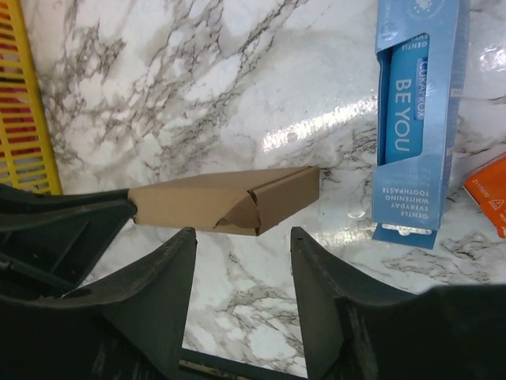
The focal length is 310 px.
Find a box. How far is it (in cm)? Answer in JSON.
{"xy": [234, 202], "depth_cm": 17.6}
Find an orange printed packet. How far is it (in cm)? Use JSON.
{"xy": [485, 185], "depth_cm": 16.0}
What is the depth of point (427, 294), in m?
0.036
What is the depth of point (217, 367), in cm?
37.8
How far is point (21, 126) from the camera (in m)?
0.467
